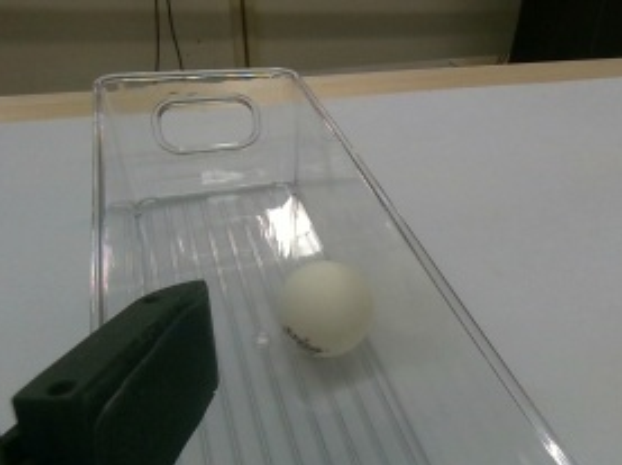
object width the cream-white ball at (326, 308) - 1.5 in
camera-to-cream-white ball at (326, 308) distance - 7.7 in
